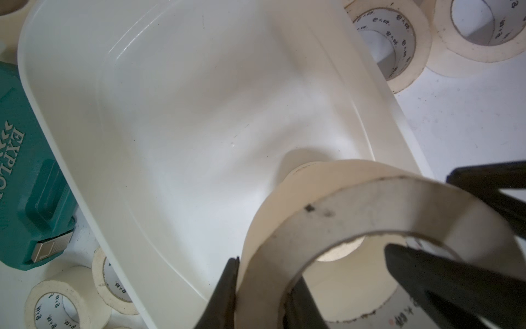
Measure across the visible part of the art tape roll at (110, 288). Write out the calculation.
Physical span ≈ 8.9 cm
Opposite edges: (93, 259), (125, 314)
Apparent span = √((125 - 93)² + (314 - 259)²) = 64 px
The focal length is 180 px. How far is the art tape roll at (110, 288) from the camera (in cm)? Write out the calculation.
Distance from the camera = focal length · physical span / apparent span = 180 · 8.9 / 64 = 25.0 cm
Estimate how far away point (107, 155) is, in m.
0.256
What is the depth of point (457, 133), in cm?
23.7
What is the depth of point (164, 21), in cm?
27.3
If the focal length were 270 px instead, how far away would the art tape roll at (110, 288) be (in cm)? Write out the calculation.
Distance from the camera = focal length · physical span / apparent span = 270 · 8.9 / 64 = 37.5 cm
